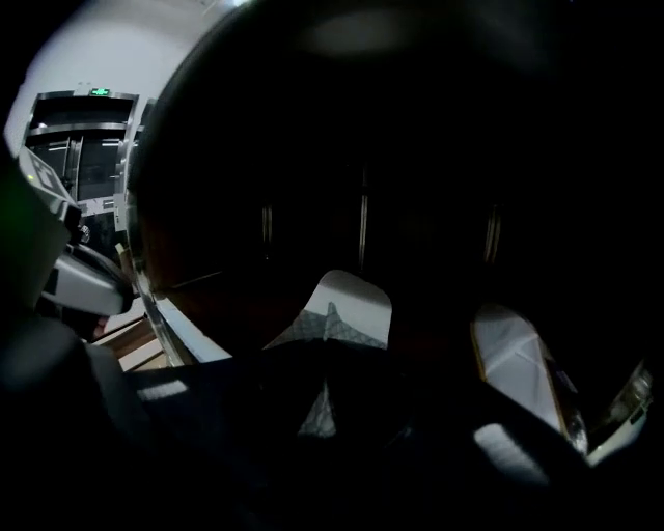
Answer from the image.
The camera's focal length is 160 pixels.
The surface at (268, 233) appears at a camera distance of 22.6 inches.
The range from the camera to the surface at (365, 234) is 17.3 inches.
The surface at (365, 234) and the surface at (365, 191) are 4.8 inches apart.
The surface at (365, 191) lies at roughly 16.1 inches from the camera.
